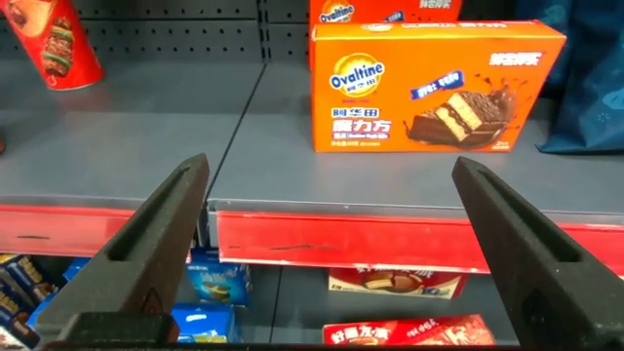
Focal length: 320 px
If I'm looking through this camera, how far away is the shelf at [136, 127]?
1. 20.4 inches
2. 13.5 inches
2
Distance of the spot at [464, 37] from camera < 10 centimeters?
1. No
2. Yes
1
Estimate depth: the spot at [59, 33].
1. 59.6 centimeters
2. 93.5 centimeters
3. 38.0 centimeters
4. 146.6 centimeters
3
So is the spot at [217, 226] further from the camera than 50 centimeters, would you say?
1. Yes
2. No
2
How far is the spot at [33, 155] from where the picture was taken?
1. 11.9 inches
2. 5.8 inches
1
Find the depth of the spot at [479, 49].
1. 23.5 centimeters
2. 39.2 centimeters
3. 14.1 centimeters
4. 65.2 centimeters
1
